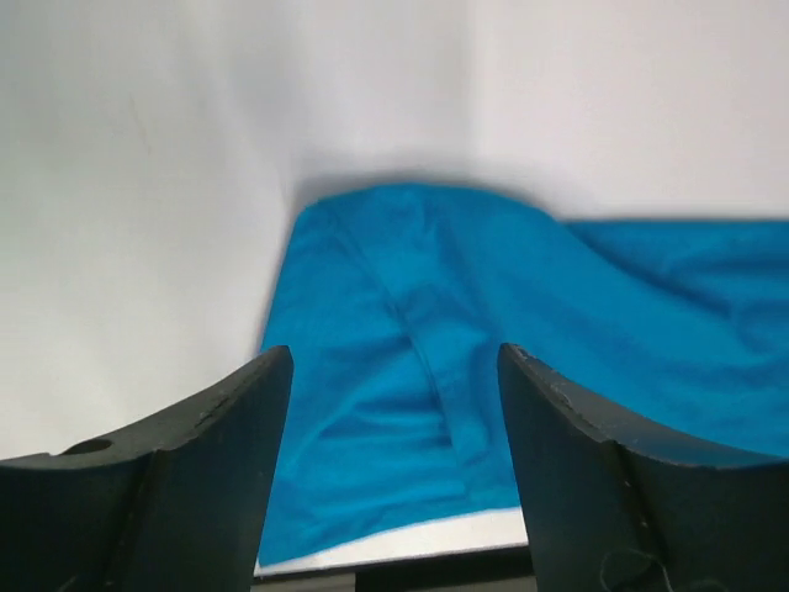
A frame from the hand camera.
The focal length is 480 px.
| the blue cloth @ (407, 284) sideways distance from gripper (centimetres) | right 0.7 |
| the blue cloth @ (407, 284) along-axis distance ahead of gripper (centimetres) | 8.8 |
